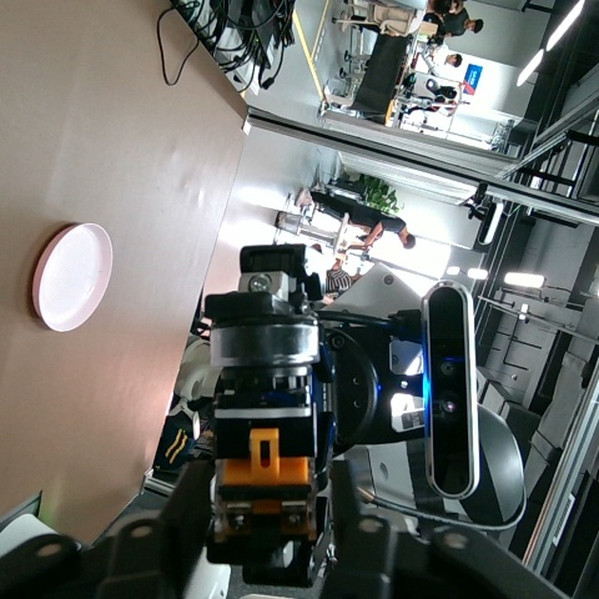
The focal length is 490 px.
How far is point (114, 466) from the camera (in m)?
1.23
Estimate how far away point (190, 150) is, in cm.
111.4
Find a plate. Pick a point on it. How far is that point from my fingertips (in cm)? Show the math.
Where the fingertips would meet: at (271, 487), depth ≈ 16.4 cm
Plate: at (75, 265), depth ≈ 79.3 cm
Ahead = object depth - fingertip depth = 79.3 - 16.4 = 62.9 cm
Right of the fingertips ≈ -36.3 cm
Down from the fingertips ≈ -12.7 cm
Total distance = √(ahead² + right² + down²) = √(62.9² + (-36.3)² + (-12.7)²) = 73.7 cm
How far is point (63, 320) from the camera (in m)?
0.80
